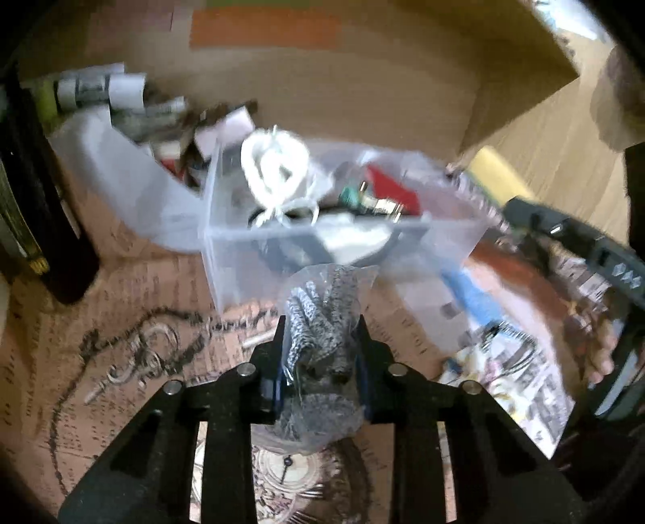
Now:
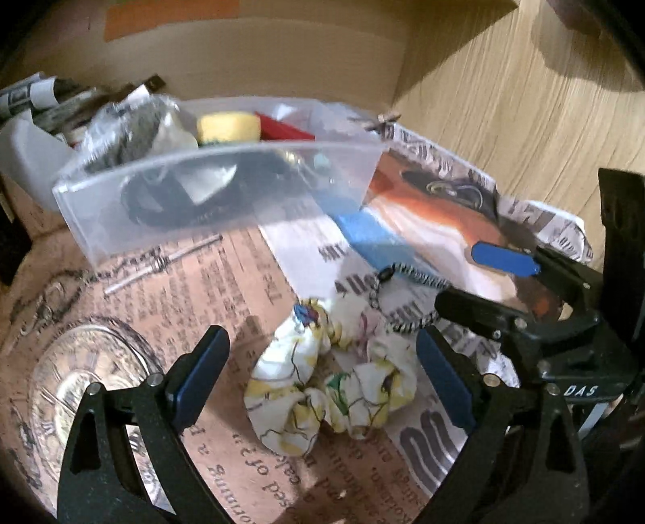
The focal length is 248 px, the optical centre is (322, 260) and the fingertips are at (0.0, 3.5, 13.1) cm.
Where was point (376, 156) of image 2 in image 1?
[481, 232]
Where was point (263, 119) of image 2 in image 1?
[377, 174]
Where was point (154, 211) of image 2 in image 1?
[297, 263]
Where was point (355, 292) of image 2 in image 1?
[474, 344]
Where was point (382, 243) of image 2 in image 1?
[481, 300]
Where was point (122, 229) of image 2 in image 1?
[257, 277]
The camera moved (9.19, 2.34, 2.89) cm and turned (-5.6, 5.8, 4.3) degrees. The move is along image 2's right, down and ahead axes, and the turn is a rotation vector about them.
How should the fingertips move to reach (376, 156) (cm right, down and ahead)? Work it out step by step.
Match in image 1: (481, 232)
Lens distortion: too large to triangulate
Estimated depth ≈ 18.8 cm
Right of the camera ≈ 4.4 cm
Down from the camera ≈ -8.6 cm
Offset = (right, down, depth) - fingertips = (4.4, -8.6, 18.8) - (0.0, 3.5, 13.1) = (4.4, -12.1, 5.7) cm
If I closed now, would that point be between the fingertips? no
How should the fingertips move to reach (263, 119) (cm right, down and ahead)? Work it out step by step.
Match in image 1: (377, 174)
Lens distortion: too large to triangulate
Estimated depth ≈ 22.5 cm
Right of the camera ≈ -6.2 cm
Down from the camera ≈ -14.9 cm
Offset = (right, down, depth) - fingertips = (-6.2, -14.9, 22.5) - (0.0, 3.5, 13.1) = (-6.2, -18.4, 9.4) cm
If I closed now, would that point be between the fingertips? no
